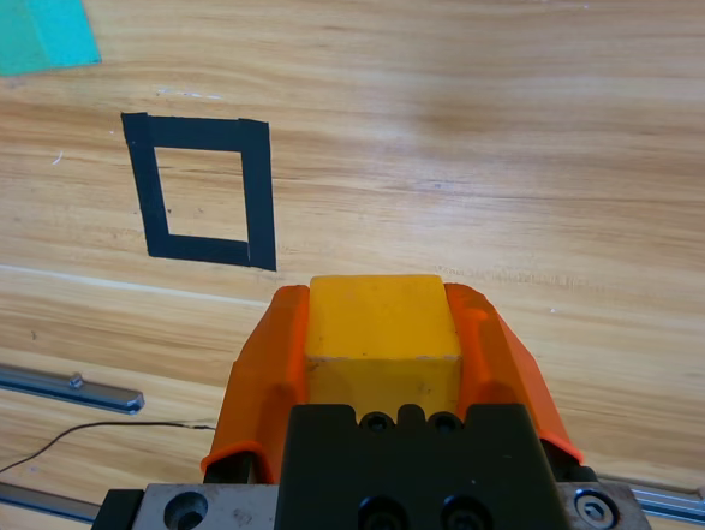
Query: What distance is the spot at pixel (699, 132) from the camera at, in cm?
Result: 23.9 cm
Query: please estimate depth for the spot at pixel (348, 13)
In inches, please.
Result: 9.9 in
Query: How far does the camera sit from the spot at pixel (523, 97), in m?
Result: 0.251 m
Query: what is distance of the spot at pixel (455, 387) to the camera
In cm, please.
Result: 12.1 cm
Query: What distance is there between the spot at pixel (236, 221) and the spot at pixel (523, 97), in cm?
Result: 19.5 cm
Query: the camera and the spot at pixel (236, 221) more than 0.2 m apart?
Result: Yes
